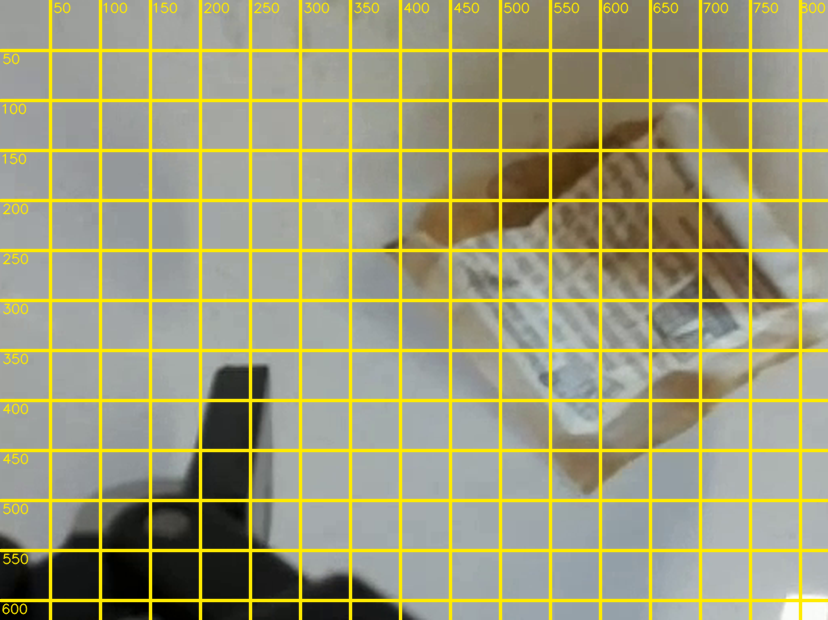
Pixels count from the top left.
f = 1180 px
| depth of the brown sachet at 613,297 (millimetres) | 168 |
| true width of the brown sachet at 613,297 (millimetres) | 48 |
